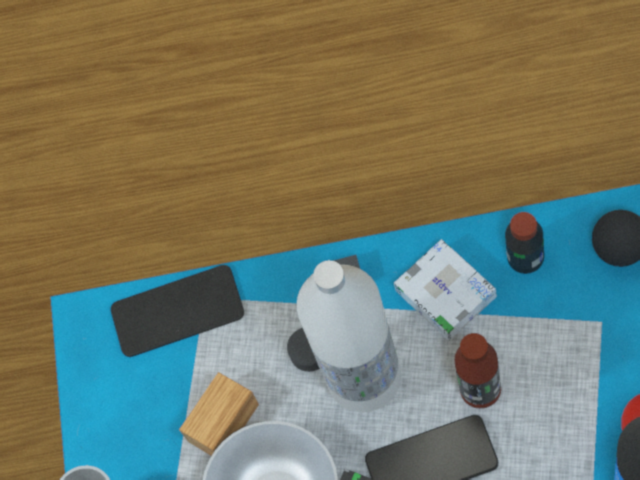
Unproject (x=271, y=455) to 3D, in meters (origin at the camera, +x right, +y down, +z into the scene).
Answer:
(-0.056, 0.248, 1.908)

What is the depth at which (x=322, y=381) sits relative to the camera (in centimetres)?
194.7

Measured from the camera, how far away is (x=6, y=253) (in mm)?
2966

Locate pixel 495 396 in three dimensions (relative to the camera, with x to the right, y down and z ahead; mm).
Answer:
(200, 178, 1889)

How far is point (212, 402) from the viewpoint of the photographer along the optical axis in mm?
1903

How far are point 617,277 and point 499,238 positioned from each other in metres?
0.147

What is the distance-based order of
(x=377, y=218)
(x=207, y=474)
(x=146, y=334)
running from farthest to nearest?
(x=377, y=218) > (x=146, y=334) > (x=207, y=474)

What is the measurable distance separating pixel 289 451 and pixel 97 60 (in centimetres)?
138.7

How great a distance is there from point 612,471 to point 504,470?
12.0cm

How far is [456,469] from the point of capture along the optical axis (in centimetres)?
187.3

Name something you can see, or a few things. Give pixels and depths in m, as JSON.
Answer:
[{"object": "phone", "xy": [177, 310], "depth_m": 2.000}]

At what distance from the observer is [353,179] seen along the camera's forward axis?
9.612 ft

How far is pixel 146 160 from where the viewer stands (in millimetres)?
3003

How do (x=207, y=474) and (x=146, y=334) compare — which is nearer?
(x=207, y=474)

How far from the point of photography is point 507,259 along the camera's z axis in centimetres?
197.2

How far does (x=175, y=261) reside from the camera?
291.3 cm

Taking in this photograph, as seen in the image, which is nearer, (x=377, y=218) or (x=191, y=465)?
(x=191, y=465)

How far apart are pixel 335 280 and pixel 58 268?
1369mm
